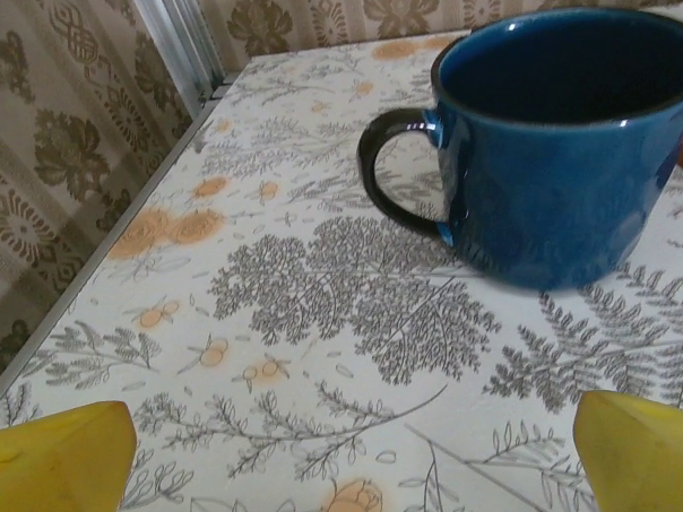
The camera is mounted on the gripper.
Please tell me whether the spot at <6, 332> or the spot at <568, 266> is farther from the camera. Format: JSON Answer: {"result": "spot at <6, 332>"}
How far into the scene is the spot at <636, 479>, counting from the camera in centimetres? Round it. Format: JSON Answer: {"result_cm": 7}
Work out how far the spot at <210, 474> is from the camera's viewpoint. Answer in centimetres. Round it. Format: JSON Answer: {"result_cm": 17}
